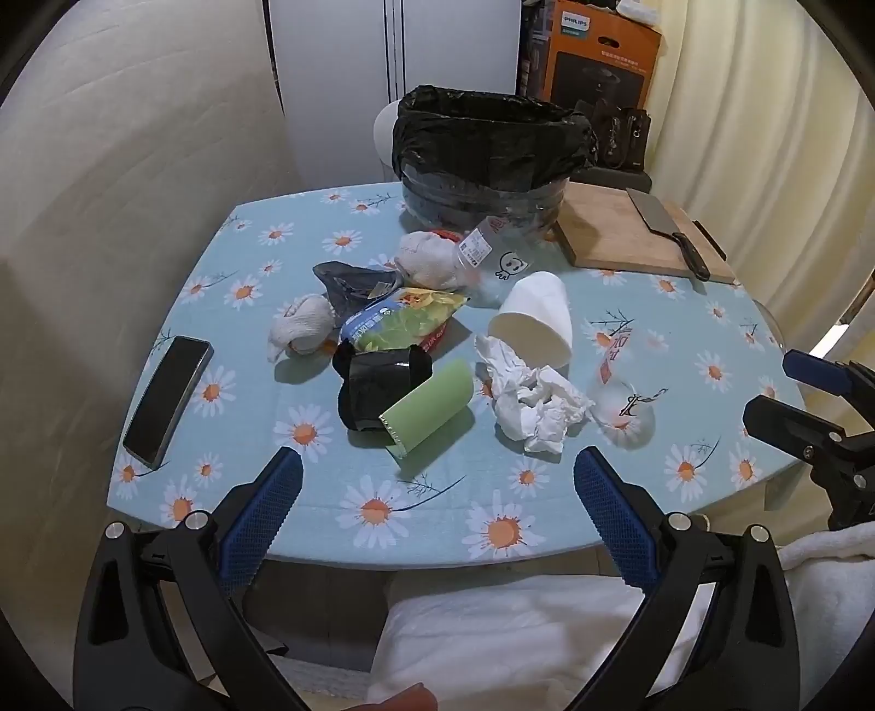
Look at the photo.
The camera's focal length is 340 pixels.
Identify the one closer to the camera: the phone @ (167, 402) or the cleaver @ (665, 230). The phone is nearer the lens.
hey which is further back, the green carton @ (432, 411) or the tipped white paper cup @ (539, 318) The tipped white paper cup is deeper.
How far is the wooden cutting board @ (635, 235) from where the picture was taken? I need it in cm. It's roughly 45.5 cm from the lens.
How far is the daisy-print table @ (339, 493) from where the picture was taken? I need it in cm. Somewhere near 25.9 cm.
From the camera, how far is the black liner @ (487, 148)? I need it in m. 0.297 m, roughly.
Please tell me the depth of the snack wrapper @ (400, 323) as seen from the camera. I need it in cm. Approximately 31.8 cm.
